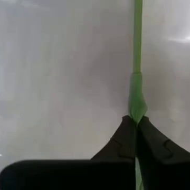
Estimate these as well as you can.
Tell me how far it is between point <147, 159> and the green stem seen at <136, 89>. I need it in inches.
2.0

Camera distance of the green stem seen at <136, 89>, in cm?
11.1

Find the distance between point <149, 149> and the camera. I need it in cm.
6.6

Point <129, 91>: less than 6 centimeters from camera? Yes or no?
no

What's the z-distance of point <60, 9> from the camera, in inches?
4.0

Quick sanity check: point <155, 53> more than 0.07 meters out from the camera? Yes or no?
yes

